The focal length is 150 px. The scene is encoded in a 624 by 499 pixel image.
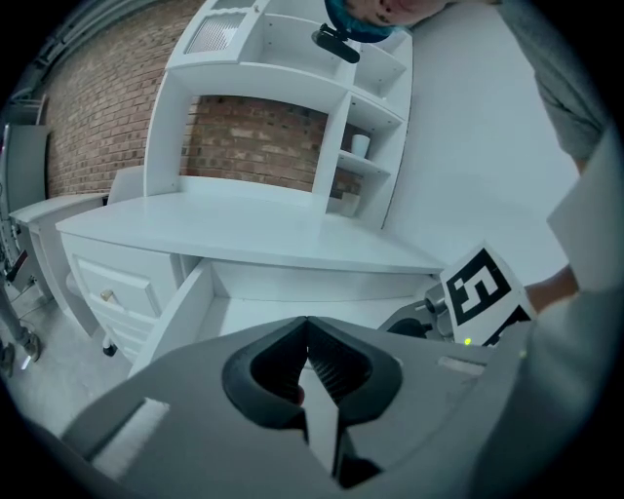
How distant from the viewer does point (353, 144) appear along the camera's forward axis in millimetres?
565

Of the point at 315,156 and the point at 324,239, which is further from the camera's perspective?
the point at 315,156

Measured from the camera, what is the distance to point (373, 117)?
501 millimetres

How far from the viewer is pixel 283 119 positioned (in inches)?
24.53

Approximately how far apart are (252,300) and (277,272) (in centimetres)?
8.2

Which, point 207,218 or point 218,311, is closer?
point 218,311

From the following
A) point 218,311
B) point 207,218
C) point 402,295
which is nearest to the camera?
point 218,311

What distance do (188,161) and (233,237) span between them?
0.806 metres

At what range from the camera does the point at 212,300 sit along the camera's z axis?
9.21 inches

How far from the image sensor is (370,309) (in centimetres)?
31.4

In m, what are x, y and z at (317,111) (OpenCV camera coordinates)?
(0.035, -0.756, 0.638)

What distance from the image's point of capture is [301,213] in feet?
1.694

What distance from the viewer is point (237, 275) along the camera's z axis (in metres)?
0.244

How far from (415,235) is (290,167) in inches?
32.73

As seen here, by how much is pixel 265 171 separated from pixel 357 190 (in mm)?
564

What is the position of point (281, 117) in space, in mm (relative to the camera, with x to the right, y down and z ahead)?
(-157, -692, 617)

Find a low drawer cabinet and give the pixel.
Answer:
(108,288)

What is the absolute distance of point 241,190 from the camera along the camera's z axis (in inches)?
25.98
